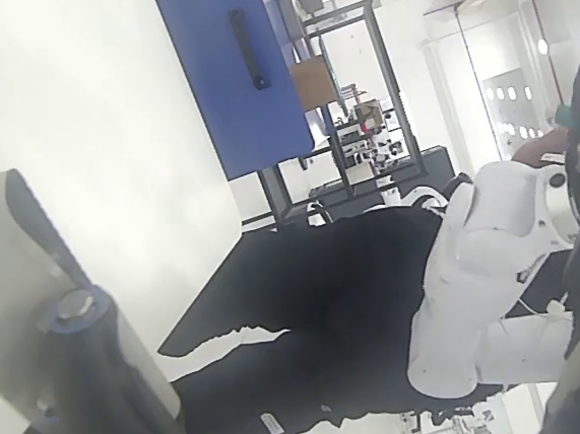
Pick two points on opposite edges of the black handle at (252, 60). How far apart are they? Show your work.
Real size ≈ 13.9 cm
Edge pixels: (235, 11), (262, 89)
Size in pixels = √((262 - 235)² + (89 - 11)²) = 83 px
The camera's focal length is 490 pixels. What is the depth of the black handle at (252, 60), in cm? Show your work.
Distance from the camera = focal length · real size / size in pixels = 490 · 13.9 / 83 = 82.1 cm
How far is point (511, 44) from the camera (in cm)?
735.6
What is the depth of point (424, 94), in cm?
734.7
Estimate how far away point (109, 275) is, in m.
0.410
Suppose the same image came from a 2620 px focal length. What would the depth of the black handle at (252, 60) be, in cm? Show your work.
Distance from the camera = focal length · real size / size in pixels = 2620 · 13.9 / 83 = 438.8 cm
